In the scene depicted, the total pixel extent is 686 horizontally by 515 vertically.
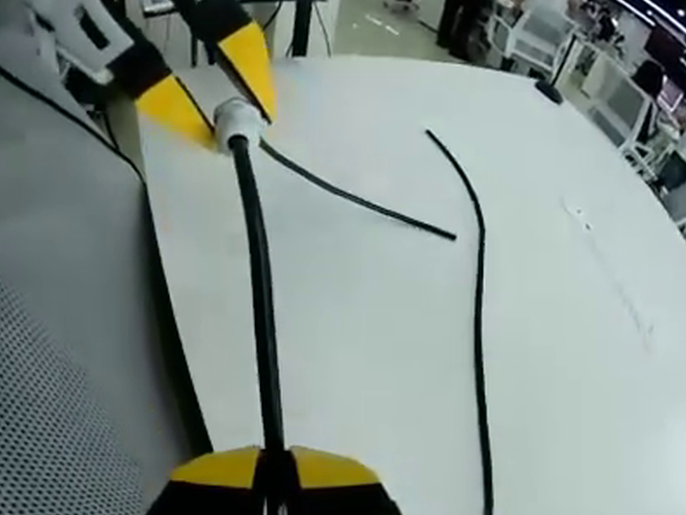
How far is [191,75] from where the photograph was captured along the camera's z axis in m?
0.51

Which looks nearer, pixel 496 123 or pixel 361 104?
pixel 361 104

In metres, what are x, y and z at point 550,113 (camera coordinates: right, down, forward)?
(0.544, -0.373, 0.783)

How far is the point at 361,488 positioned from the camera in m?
0.08

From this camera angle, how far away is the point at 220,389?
0.801 ft

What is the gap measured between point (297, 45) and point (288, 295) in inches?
25.54

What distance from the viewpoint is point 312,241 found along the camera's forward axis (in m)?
0.35

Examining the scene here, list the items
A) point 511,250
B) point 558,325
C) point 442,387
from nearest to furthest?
point 442,387 < point 558,325 < point 511,250

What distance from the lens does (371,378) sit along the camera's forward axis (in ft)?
0.91

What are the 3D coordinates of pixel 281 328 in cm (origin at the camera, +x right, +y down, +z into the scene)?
(-4.9, 5.7, 28.5)

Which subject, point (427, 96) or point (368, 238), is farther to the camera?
point (427, 96)

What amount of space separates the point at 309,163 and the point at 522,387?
33.0 centimetres

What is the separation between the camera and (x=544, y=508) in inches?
9.21

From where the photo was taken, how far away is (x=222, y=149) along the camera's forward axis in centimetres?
14.6

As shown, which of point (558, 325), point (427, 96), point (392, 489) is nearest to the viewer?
point (392, 489)

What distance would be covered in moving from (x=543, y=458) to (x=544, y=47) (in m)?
2.73

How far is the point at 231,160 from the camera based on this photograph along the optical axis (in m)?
0.40

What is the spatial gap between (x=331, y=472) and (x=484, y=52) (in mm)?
3873

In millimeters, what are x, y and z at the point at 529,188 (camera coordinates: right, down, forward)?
(291, -110, 510)

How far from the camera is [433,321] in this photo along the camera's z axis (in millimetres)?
324

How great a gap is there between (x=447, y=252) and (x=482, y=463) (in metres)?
0.21

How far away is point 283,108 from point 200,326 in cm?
34.3
